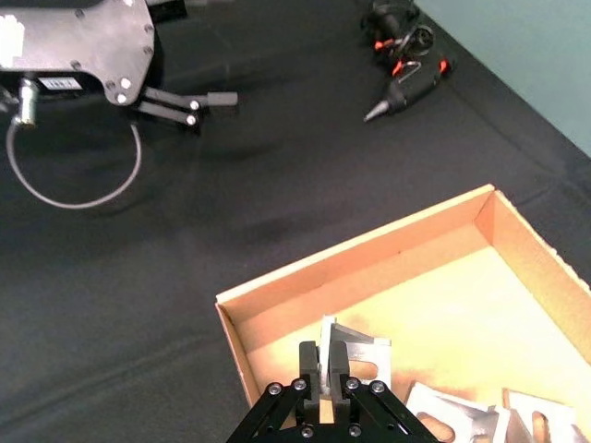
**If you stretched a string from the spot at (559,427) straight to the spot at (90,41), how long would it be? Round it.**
approx 35cm

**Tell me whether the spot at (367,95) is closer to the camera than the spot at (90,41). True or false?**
False.

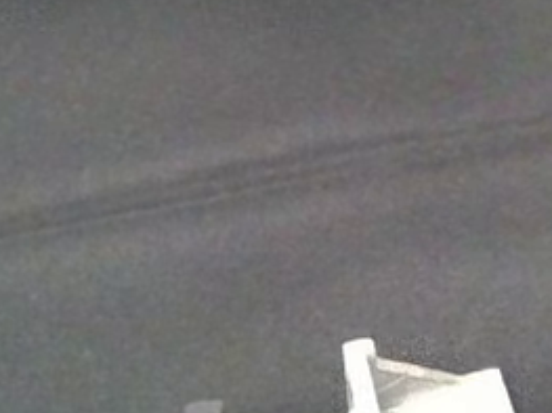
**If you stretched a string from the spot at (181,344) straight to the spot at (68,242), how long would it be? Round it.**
approx 5cm

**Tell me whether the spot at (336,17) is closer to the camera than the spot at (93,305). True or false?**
False.

